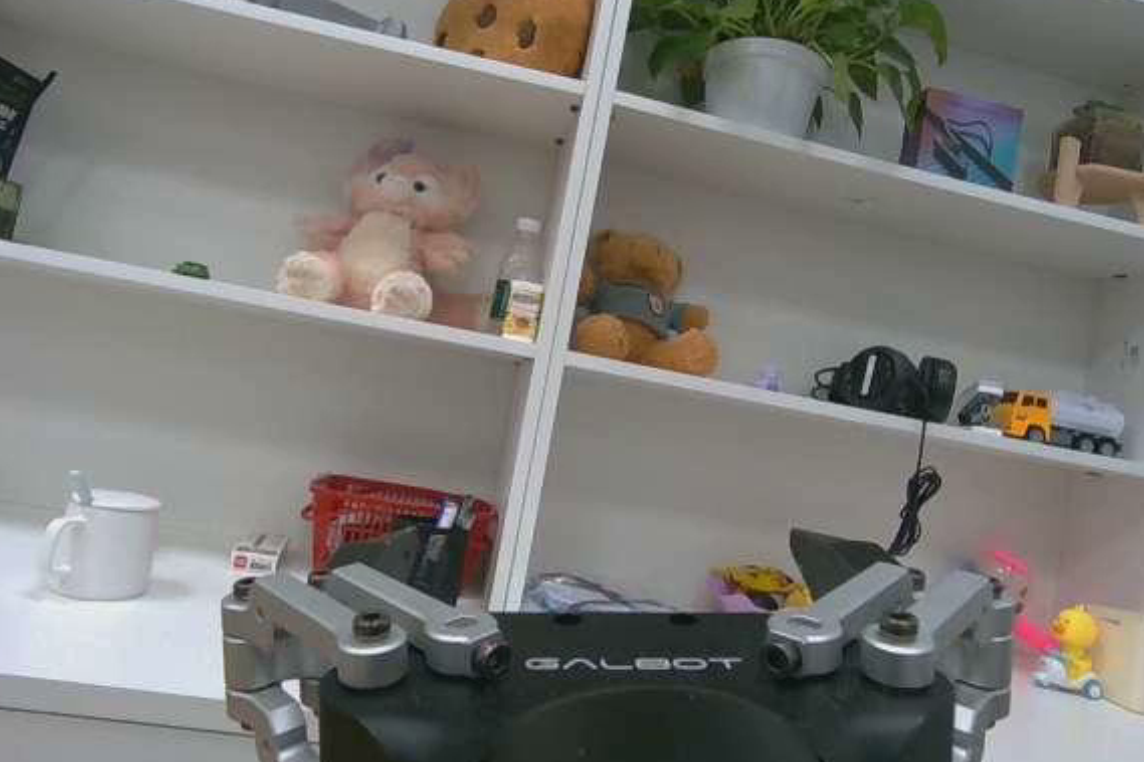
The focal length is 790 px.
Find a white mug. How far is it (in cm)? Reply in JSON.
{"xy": [97, 557], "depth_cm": 76.2}
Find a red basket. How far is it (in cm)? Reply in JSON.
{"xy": [350, 509], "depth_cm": 99.4}
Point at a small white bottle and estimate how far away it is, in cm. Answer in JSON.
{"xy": [517, 296], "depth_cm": 101.6}
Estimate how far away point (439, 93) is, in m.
1.072
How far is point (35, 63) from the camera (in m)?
1.116
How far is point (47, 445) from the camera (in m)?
1.105
